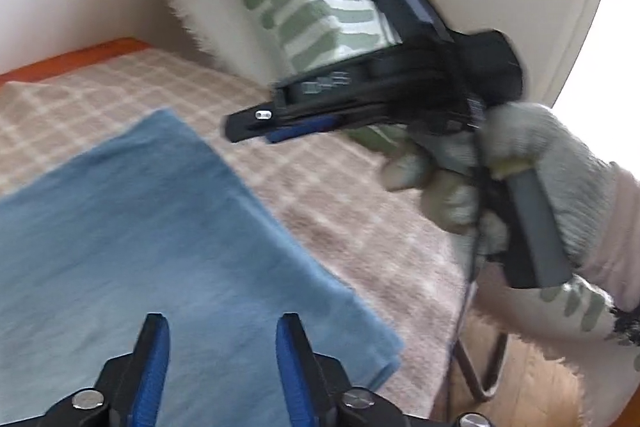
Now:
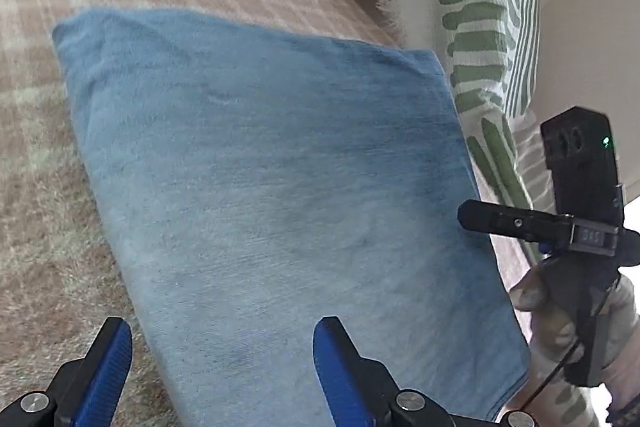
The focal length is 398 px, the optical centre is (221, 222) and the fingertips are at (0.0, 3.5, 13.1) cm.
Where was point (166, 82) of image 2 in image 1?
out of view
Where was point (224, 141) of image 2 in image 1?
out of view
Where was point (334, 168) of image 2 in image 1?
[61, 287]
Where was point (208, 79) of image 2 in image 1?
out of view
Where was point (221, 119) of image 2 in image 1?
out of view
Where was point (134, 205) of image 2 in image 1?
out of view
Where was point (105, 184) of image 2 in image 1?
out of view
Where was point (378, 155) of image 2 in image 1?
[114, 249]
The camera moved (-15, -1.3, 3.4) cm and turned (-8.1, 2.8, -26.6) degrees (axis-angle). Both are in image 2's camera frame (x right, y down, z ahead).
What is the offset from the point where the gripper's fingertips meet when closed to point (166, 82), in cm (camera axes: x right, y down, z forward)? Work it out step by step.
Match in image 1: out of view, so can't triangulate
Estimated depth ~ 15.5 cm
Right of the camera ~ -2.2 cm
Down from the camera ~ -5.8 cm
Offset = (right, down, depth) - fingertips = (-2.2, -5.8, 15.5) - (0.0, 3.5, 13.1) = (-2.2, -9.3, 2.4) cm
Would the fingertips close on that exact spot? no
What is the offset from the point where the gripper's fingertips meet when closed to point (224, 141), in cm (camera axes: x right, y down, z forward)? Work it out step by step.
Match in image 1: out of view, so can't triangulate
Estimated depth ~ 15.8 cm
Right of the camera = (x - centre x) * depth / focal length = (224 - 221) * 15.8 / 398 = 0.1 cm
Down from the camera = (y - centre y) * depth / focal length = (141 - 222) * 15.8 / 398 = -3.2 cm
Offset = (right, down, depth) - fingertips = (0.1, -3.2, 15.8) - (0.0, 3.5, 13.1) = (0.1, -6.7, 2.7) cm
Would the fingertips close on that exact spot? no
